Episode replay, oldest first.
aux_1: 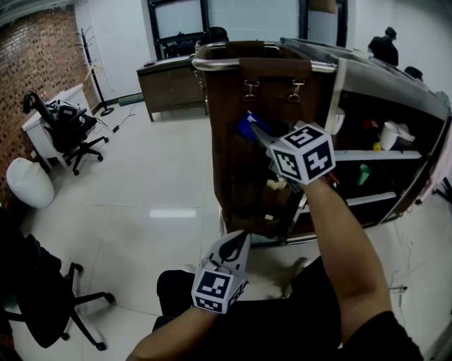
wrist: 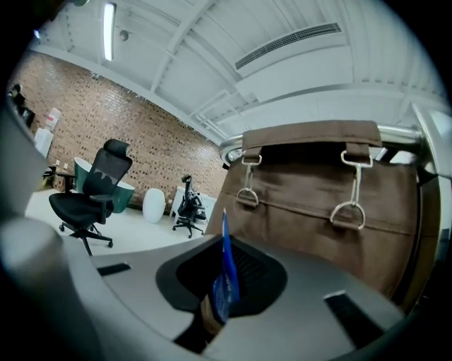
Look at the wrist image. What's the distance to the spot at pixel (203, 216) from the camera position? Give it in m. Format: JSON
{"value_m": 2.18}

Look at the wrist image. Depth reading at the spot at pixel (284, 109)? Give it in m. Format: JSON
{"value_m": 1.76}

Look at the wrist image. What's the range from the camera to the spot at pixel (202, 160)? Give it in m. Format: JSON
{"value_m": 3.31}

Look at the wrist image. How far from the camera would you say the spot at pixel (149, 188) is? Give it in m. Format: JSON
{"value_m": 2.34}

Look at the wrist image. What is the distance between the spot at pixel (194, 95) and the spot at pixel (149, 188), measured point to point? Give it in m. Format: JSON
{"value_m": 2.52}

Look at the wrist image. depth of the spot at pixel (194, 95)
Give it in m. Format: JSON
{"value_m": 2.13}

